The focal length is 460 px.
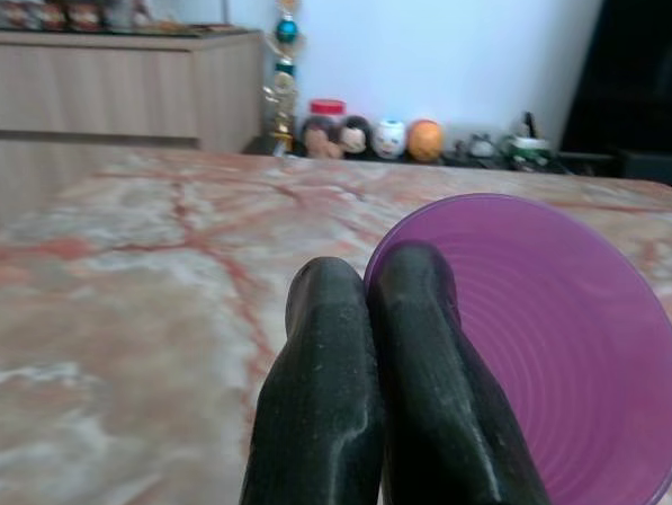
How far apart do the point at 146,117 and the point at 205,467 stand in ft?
2.561

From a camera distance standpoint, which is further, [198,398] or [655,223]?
[655,223]

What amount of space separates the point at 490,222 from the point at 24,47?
98.7cm

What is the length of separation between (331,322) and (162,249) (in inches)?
16.53

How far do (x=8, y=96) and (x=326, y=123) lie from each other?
2.445 ft

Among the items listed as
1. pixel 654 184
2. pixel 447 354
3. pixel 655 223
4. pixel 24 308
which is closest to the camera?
pixel 447 354

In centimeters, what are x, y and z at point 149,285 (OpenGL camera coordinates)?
(-16.2, -2.9, -39.4)

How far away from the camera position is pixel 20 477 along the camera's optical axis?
231mm

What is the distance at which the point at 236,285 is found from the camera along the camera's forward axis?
0.401m

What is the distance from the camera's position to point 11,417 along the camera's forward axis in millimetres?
264

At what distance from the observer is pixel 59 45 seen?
81.6 centimetres

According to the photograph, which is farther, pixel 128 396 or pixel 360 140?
pixel 360 140

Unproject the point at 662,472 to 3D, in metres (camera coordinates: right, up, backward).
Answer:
(0.066, -0.044, -0.093)

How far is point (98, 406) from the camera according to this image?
27.4cm

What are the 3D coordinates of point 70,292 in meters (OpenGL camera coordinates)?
(-0.222, -0.034, -0.379)

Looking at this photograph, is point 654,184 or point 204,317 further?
point 654,184

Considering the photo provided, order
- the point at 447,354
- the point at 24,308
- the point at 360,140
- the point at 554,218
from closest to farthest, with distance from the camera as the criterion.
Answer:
1. the point at 447,354
2. the point at 554,218
3. the point at 24,308
4. the point at 360,140

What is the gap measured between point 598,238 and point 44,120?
1.014 metres

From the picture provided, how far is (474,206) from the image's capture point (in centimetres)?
12.2

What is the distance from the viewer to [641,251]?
0.501 meters

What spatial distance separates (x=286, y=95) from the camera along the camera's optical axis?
1348 mm

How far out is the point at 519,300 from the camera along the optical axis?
5.11 inches
